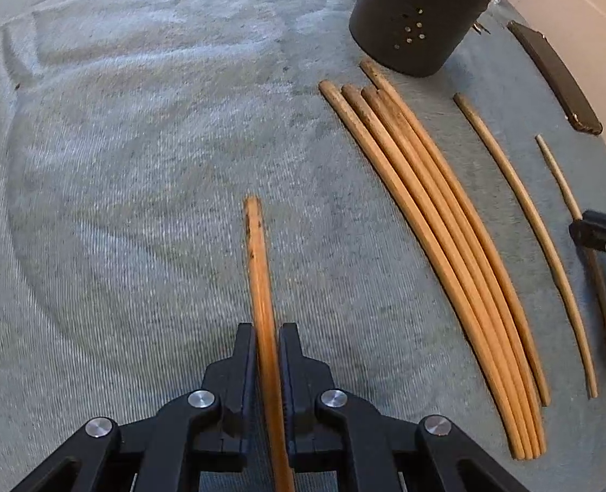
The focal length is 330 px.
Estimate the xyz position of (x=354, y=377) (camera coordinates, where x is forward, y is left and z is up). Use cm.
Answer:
(13.1, -2.2, -5.5)

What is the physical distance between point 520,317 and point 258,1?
26.7cm

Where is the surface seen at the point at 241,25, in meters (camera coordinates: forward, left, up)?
(0.181, 0.037, 0.145)

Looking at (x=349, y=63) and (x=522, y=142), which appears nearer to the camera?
(x=349, y=63)

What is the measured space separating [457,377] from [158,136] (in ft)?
0.61

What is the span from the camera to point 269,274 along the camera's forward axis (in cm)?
13.6

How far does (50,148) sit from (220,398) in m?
0.15

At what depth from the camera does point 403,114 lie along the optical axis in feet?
0.58

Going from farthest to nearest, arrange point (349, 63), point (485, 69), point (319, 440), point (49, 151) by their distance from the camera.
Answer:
point (485, 69)
point (349, 63)
point (49, 151)
point (319, 440)

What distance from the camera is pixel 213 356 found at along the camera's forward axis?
121 mm

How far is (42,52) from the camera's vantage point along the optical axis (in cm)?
14.5

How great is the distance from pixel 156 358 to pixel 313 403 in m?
0.07

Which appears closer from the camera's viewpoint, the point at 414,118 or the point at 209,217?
the point at 209,217

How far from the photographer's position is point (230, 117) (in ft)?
0.51

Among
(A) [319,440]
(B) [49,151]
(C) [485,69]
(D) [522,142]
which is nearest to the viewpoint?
(A) [319,440]

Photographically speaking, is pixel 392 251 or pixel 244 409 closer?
pixel 244 409

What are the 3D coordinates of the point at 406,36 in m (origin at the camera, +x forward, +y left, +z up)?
(0.168, -0.067, 0.128)

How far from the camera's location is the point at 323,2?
0.21 metres

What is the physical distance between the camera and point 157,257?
128 millimetres

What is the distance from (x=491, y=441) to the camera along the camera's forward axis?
5.29 inches

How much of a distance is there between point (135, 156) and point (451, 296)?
16.5 cm

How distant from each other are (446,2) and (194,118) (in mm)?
156

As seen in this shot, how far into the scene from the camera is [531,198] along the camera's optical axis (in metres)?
0.19
